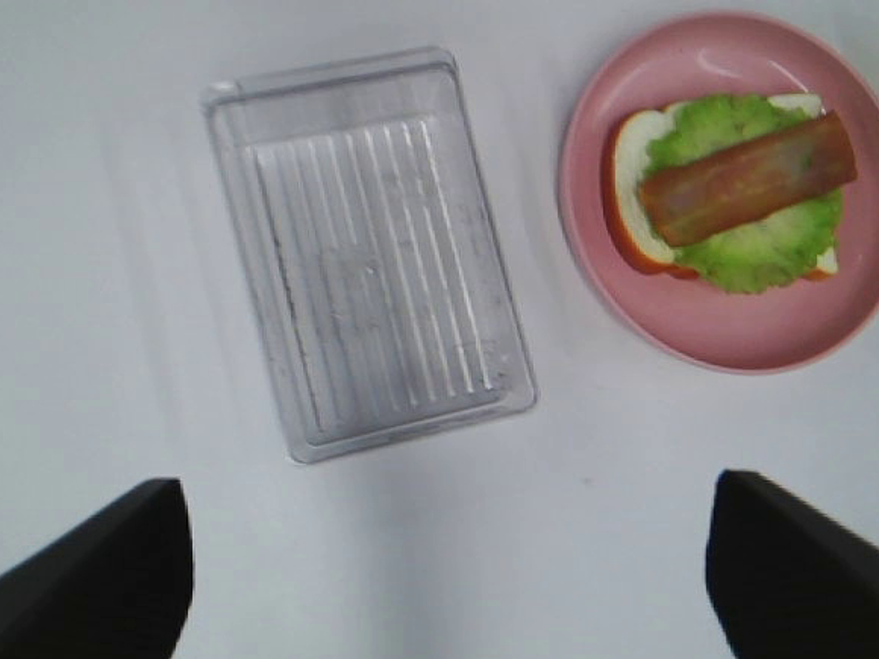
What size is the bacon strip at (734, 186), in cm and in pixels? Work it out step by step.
Physical size ≈ 12.1 cm
Opposite edges: (649, 216), (850, 147)
Size in the image = √((850 − 649)² + (216 − 147)²) = 213 px
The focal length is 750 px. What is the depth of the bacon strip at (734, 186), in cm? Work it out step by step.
Depth = focal length × physical size / size in the image = 750 × 12.1 / 213 = 42.6 cm
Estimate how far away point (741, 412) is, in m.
0.451
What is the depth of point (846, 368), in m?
0.462
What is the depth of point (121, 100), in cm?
41.9
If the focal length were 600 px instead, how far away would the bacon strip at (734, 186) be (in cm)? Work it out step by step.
Depth = focal length × physical size / size in the image = 600 × 12.1 / 213 = 34.1 cm
